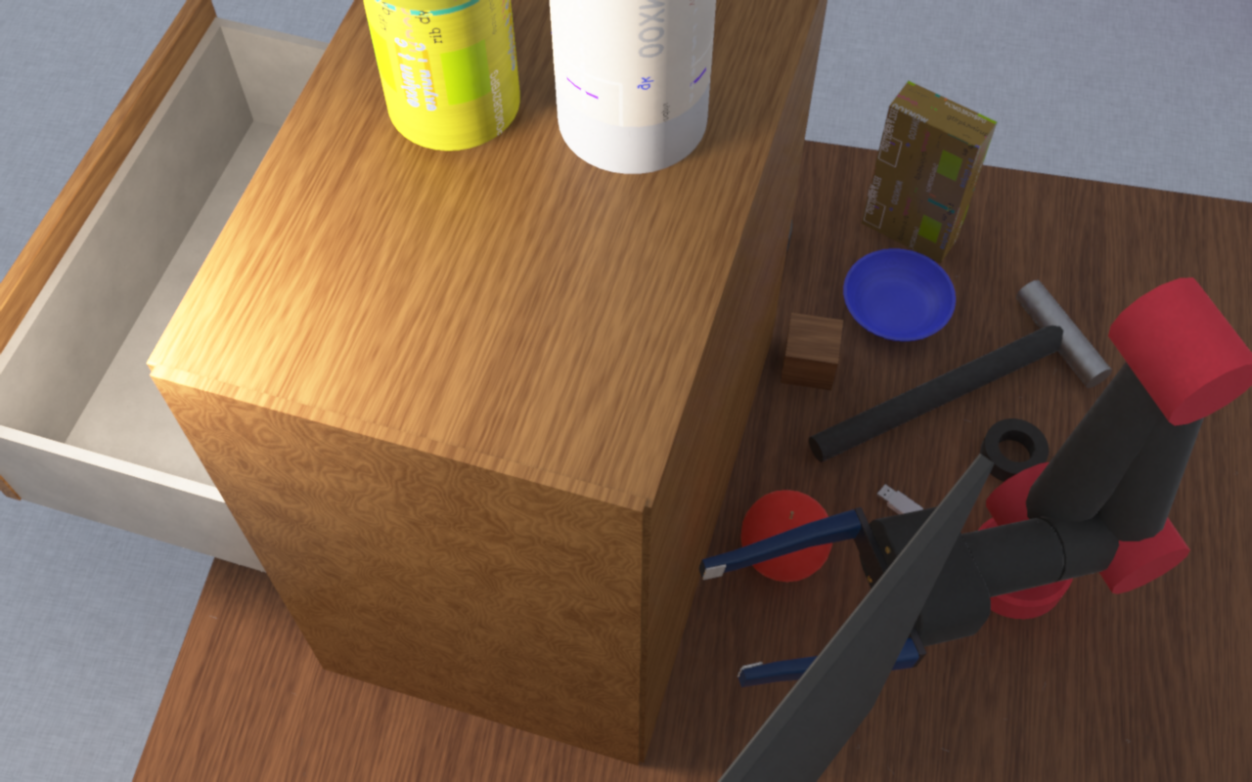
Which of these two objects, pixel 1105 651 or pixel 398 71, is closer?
pixel 398 71

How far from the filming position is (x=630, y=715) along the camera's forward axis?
3.173ft

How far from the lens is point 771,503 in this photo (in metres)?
1.12

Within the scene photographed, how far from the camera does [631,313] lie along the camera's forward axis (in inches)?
28.91

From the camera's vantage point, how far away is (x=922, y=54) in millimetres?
2365

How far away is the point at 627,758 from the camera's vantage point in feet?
3.50

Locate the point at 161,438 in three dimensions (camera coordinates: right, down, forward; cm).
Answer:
(-35.4, 3.6, 104.1)

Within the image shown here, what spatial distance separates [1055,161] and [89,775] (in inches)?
67.51

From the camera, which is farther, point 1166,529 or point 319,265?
point 1166,529

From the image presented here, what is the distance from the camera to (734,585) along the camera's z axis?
115.3 centimetres

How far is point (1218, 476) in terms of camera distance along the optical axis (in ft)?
3.95

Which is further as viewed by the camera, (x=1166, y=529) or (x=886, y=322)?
(x=886, y=322)

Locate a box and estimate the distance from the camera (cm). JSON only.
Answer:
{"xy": [926, 170], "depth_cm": 123.3}

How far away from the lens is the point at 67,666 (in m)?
1.81

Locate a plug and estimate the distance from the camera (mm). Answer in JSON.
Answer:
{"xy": [897, 500], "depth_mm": 1183}

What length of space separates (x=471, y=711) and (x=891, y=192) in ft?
2.00

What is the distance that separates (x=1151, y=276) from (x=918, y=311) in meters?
0.23

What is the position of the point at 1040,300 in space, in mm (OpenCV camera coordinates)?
(385, -84, 1268)

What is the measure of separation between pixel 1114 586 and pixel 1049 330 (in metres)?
0.31
